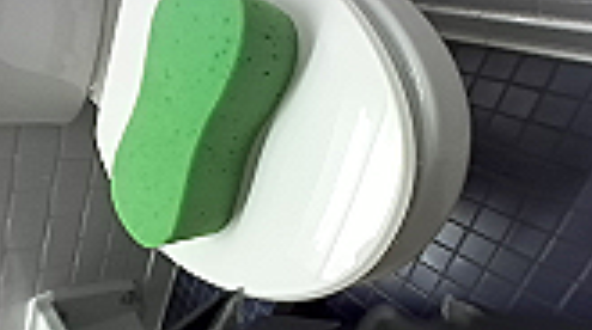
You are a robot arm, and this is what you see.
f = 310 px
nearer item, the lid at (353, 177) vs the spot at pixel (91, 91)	the lid at (353, 177)
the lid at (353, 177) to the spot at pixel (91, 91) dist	54.2 cm
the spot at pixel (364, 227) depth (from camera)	22.5 cm
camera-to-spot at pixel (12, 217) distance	68.2 cm
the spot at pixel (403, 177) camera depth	20.8 cm
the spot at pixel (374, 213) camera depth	22.0 cm
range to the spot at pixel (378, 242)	21.8 cm
